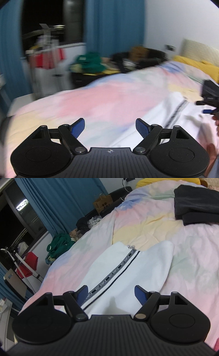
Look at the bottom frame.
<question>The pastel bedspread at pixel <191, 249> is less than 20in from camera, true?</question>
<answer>Yes</answer>
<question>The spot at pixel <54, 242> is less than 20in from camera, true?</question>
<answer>No</answer>
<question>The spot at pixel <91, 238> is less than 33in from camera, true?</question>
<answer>Yes</answer>
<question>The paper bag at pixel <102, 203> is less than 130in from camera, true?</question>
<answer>Yes</answer>
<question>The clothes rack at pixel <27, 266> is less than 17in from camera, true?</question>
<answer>No</answer>
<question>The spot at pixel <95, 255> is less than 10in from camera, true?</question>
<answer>No</answer>
